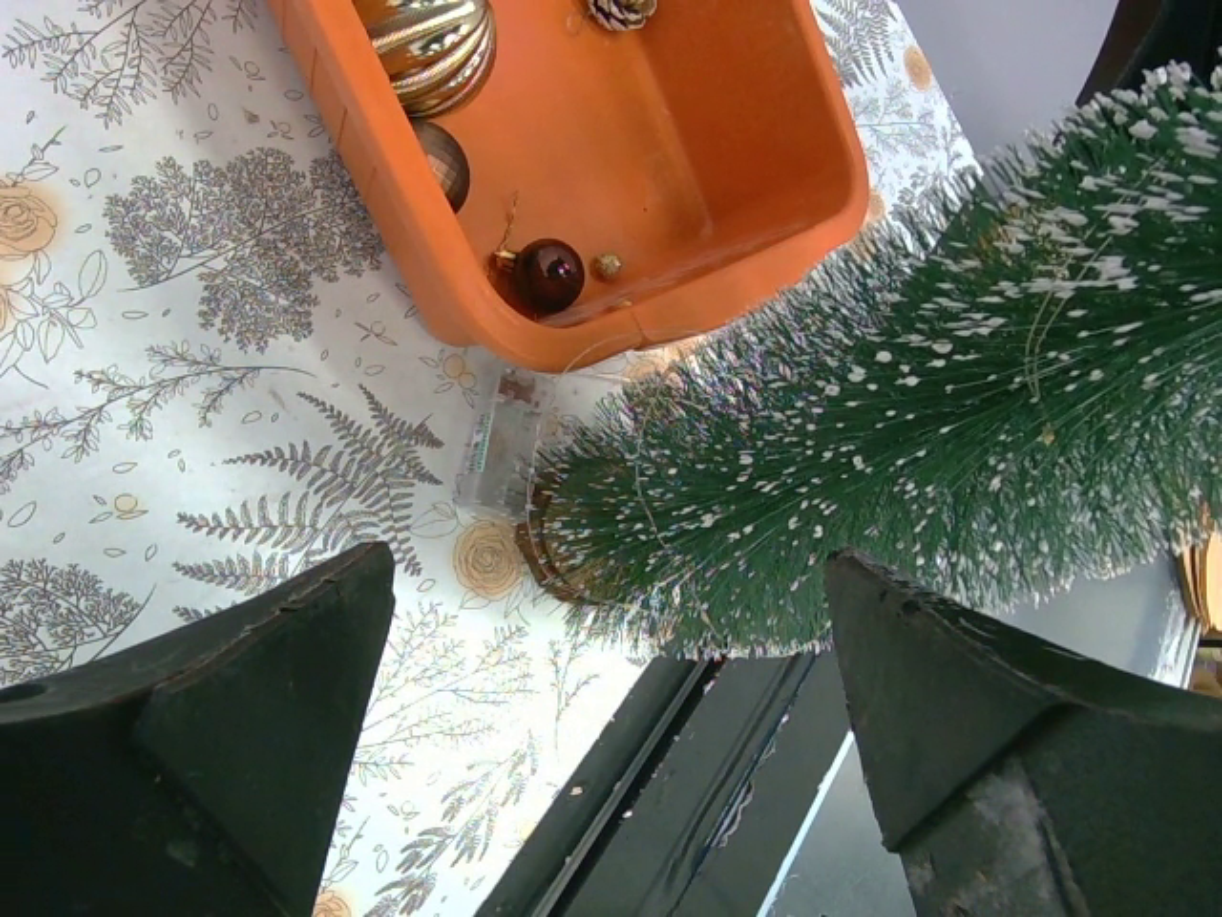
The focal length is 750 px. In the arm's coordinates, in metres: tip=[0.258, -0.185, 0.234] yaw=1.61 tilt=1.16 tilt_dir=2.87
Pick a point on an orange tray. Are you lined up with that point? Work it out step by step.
Orange tray: at (690, 148)
Going straight down, the gripper lands at: (323, 586)
Gap right in the picture: about 0.197 m
Gap up in the picture: about 0.280 m
Picture right, in the arm's axes = (cos(yaw), sin(yaw)) = (cos(1.61), sin(1.61)) = (-0.039, 0.999)
Picture up, in the arm's axes = (-sin(yaw), cos(yaw)) = (-0.999, -0.039)
Move = gap right * picture right + gap up * picture up = 0.197 * (-0.039, 0.999) + 0.280 * (-0.999, -0.039) = (-0.287, 0.186) m
New position = tip + move = (0.258, -0.185) + (-0.287, 0.186) = (-0.029, 0.001) m
Distance to move = sqrt((-0.287)^2 + 0.186^2) = 0.342 m
Lined up (within 0.02 m)? 0.342 >= 0.02, so no
